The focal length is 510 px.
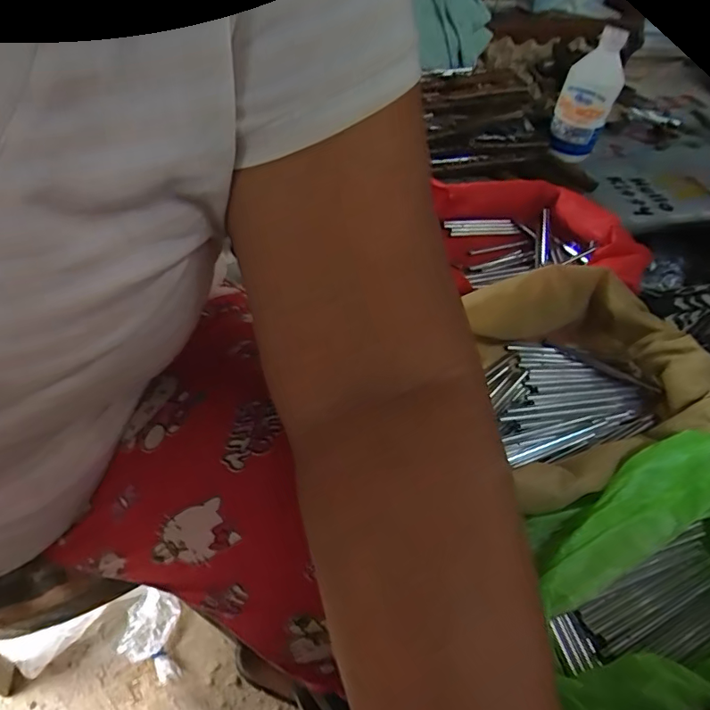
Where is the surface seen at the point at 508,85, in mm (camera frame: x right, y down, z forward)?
(253, -444, 833)

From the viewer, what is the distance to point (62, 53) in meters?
0.156

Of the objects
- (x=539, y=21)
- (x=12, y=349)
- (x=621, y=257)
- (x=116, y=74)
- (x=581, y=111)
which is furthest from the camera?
(x=539, y=21)

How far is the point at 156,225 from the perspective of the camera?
0.664 ft

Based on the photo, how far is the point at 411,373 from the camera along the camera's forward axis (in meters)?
0.201

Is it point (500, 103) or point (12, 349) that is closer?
point (12, 349)

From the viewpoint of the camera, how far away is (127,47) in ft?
0.532

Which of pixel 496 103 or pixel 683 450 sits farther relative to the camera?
pixel 496 103

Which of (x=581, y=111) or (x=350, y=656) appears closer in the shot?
(x=350, y=656)

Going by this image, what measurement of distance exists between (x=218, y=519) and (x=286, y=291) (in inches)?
5.94

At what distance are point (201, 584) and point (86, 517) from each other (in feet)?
0.337

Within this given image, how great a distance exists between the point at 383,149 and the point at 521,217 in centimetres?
48.9

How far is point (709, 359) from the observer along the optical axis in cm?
42.4

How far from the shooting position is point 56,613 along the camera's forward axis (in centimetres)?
41.6

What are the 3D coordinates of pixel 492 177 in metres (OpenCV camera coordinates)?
(0.192, -0.248, 0.706)

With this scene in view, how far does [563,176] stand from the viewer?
712 mm

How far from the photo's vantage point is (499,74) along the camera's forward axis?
2.878ft

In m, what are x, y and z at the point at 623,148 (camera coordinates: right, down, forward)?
(0.447, -0.345, 0.844)

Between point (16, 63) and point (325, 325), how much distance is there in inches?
4.99

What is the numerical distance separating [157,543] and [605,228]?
0.519 meters

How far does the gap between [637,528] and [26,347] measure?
1.251 ft

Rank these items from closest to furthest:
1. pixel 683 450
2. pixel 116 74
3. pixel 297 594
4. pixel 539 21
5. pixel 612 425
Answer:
pixel 116 74 → pixel 297 594 → pixel 683 450 → pixel 612 425 → pixel 539 21

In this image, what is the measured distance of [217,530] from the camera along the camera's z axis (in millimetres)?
283
